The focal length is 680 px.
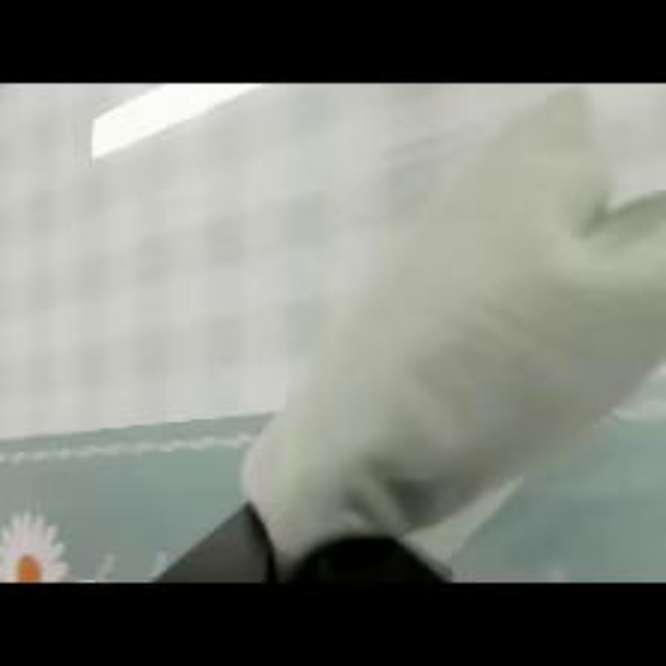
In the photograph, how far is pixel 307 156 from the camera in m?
0.493

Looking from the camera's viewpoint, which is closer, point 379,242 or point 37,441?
point 379,242

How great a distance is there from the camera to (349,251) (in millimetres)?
470

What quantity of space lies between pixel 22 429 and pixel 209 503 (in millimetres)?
255

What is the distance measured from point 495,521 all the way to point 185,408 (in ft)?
0.867

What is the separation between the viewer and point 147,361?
58.5 centimetres

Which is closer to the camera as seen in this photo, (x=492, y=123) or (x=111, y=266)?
(x=492, y=123)

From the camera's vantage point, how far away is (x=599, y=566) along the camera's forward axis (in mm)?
375

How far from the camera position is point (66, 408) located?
0.648m

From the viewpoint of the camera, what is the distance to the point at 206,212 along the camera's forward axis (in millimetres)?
549

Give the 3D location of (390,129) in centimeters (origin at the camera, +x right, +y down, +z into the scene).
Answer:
(6.8, -16.0, 45.3)

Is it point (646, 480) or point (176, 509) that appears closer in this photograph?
point (646, 480)

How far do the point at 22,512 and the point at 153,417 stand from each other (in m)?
0.207

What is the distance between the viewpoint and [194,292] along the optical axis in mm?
555

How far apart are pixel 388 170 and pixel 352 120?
49 millimetres

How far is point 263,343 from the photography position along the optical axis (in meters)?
0.514

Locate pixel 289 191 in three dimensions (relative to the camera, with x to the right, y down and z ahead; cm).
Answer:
(0.1, -13.1, 50.2)

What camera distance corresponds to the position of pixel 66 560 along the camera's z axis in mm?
637

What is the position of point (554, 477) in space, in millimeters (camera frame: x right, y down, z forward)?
(152, 61, 390)

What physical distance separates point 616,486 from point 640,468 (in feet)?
0.052

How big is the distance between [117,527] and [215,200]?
29.5 cm
